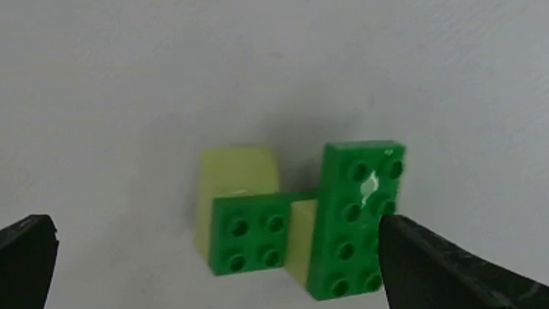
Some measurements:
Q1. How far the fingers are from the dark green two-by-two brick near (252, 235)?
[A] 0.130 metres [B] 0.084 metres
A1. B

Q2. How far forward along the tool axis does the longer dark green two-by-four brick near (359, 222) sit relative to the gripper's fingertips?
[A] 0.022 metres [B] 0.057 metres [C] 0.035 metres [D] 0.013 metres
A2. C

Q3. Tell me if the tool tip is pointed at the longer dark green two-by-four brick near (359, 222) with no more than 0.036 metres of miss.
[A] Yes [B] No
A3. B

